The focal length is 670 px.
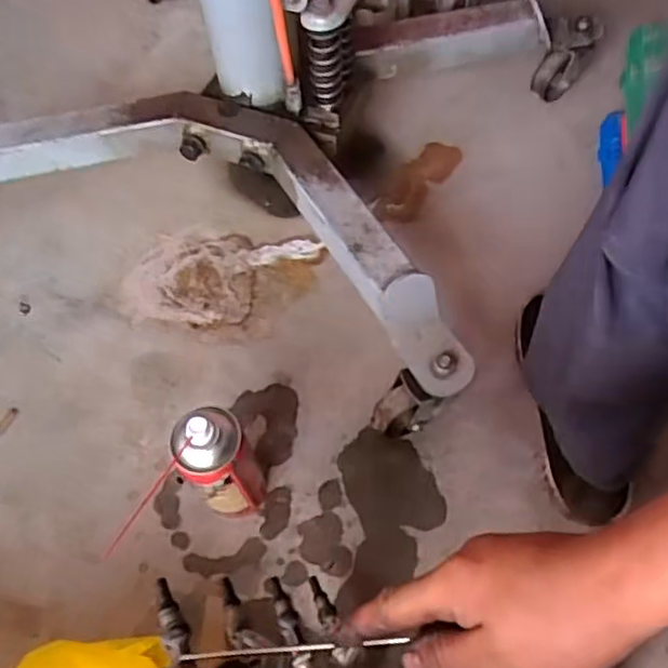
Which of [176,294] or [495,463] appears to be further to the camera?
[176,294]

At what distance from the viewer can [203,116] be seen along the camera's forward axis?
798 mm

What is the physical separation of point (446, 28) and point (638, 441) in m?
0.571

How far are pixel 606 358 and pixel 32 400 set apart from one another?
618 mm

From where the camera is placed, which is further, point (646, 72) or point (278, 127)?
point (278, 127)

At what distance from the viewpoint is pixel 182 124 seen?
80.5 cm

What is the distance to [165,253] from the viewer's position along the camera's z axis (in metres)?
0.868

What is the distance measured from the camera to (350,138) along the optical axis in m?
0.923

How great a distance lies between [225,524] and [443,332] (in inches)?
11.83

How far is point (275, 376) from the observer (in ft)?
2.542

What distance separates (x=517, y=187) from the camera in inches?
36.40

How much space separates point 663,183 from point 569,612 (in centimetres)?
23.2

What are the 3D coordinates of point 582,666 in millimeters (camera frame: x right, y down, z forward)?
(108, 145, 294)

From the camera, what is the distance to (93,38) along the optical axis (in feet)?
3.620

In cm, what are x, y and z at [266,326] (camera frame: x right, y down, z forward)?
(-8.1, -0.8, 80.2)

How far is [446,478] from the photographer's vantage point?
706mm

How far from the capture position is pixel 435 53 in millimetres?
870

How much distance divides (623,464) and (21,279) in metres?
0.729

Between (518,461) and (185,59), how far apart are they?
0.807 m

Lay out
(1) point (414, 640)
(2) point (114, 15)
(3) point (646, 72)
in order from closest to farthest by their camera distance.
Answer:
(1) point (414, 640), (3) point (646, 72), (2) point (114, 15)

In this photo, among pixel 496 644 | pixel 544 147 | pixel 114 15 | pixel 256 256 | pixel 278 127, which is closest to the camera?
pixel 496 644

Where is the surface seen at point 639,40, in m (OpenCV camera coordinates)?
(0.332, -0.319, 0.730)

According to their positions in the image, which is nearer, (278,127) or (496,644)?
(496,644)
